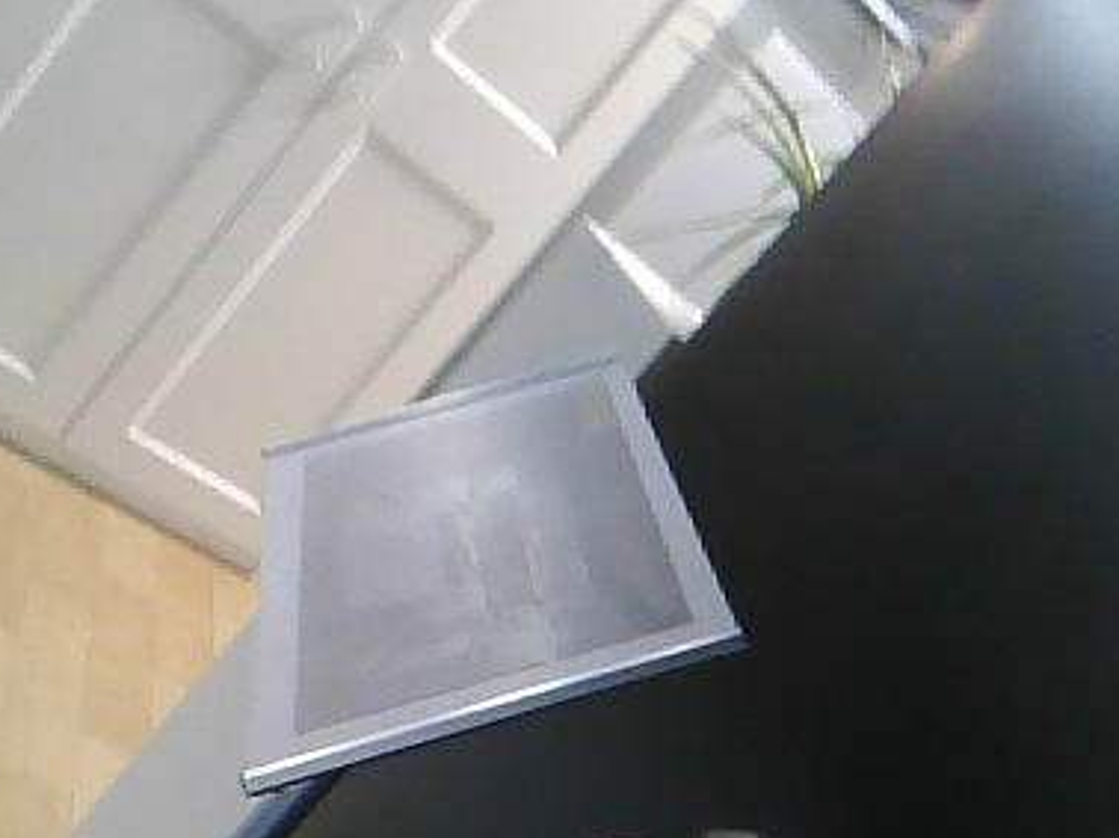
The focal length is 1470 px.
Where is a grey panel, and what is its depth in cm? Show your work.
Position in the image: (475, 570)
Edges: (257, 624), (679, 495)
Apparent span = sqrt((679 - 257)**2 + (624 - 495)**2) = 441 px
True span ~ 20.6 cm
Depth = focal length * true span / apparent span = 1470 * 20.6 / 441 = 68.7 cm
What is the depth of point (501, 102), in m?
2.82
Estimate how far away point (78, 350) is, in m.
3.00
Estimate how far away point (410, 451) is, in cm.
76.8
